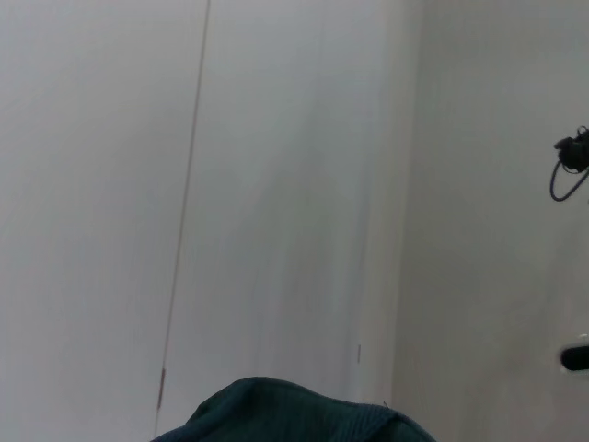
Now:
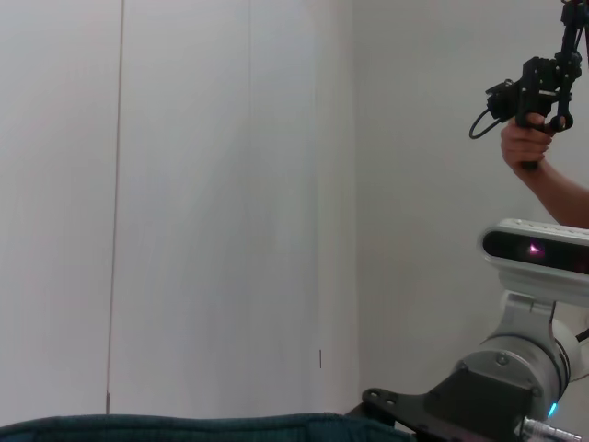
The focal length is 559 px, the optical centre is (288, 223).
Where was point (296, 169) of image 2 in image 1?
[354, 163]
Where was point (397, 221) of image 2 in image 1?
[448, 223]
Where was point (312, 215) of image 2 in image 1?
[365, 210]
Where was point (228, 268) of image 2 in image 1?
[283, 257]
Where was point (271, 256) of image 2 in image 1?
[323, 248]
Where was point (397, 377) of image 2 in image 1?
[433, 380]
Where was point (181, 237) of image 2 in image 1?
[243, 222]
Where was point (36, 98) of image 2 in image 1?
[124, 75]
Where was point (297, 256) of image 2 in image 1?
[347, 250]
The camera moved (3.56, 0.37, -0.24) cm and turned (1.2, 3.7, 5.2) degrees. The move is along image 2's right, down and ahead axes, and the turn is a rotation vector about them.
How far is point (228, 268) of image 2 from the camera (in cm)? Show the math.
In image 1: (283, 257)
Lens distortion: small
Corrected for the turn = (283, 257) rotated by (-1.2, -3.7, -5.2) degrees = (250, 271)
Shift in x = 250 − 228 = 22 px
Pixels from centre = 250 − 288 = -38 px
Depth = (focal length × move right − pixels from centre × move ahead) / shift = (559 × 3.56 − (-38) × (-0.24)) / 22 = (1990.04 − 9.12) / 22 = 1980.92 / 22 = 90.0 cm
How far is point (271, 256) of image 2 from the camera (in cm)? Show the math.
In image 1: (323, 248)
Lens distortion: small
Corrected for the turn = (323, 248) rotated by (-1.2, -3.7, -5.2) degrees = (290, 258)
Shift in x = 290 − 271 = 19 px
Pixels from centre = 290 − 288 = 2 px
Depth = (focal length × move right − pixels from centre × move ahead) / shift = (559 × 3.56 − 2 × (-0.24)) / 19 = (1990.04 − (-0.48)) / 19 = 1990.52 / 19 = 104.8 cm
